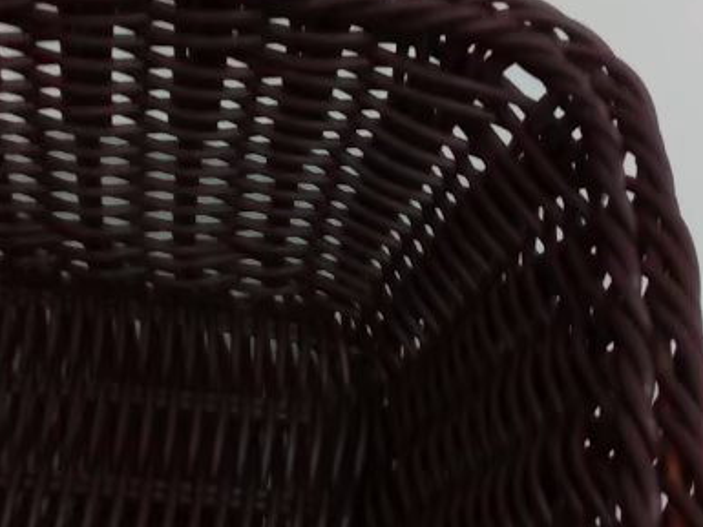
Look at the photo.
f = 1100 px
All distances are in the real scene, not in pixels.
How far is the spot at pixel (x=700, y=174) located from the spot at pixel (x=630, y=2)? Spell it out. Seven centimetres
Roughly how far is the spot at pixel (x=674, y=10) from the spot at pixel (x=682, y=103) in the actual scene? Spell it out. Four centimetres
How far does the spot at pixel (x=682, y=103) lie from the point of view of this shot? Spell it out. Thirty-eight centimetres
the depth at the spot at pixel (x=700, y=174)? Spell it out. Thirty-seven centimetres
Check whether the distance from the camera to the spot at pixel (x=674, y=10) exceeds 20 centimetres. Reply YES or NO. YES
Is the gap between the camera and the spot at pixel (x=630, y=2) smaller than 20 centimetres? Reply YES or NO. NO
